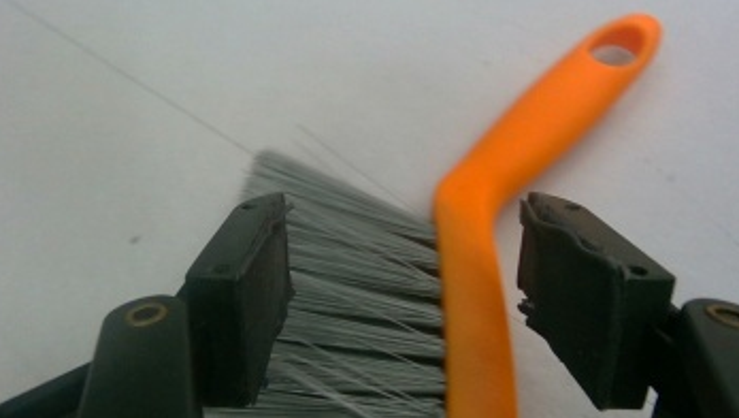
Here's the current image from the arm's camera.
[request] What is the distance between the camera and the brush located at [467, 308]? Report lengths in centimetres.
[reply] 11.5 cm
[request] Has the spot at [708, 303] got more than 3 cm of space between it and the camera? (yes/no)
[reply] yes
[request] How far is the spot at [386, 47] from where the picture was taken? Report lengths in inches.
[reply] 7.4 in
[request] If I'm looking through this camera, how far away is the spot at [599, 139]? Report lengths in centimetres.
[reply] 16.2 cm
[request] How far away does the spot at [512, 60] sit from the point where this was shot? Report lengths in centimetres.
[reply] 18.1 cm
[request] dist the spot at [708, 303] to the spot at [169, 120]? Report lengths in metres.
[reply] 0.171 m
